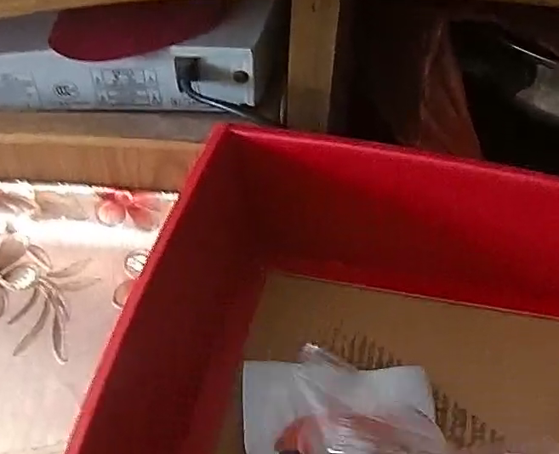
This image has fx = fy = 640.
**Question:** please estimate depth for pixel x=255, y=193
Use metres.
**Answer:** About 0.249 m

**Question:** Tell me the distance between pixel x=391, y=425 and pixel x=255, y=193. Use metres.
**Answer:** About 0.102 m

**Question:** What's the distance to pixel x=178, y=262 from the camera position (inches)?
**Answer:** About 8.0 in

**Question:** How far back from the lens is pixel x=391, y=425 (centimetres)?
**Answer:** About 21.1 cm

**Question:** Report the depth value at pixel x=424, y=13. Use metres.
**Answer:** About 0.309 m

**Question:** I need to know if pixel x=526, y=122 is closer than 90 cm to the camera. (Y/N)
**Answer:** Y

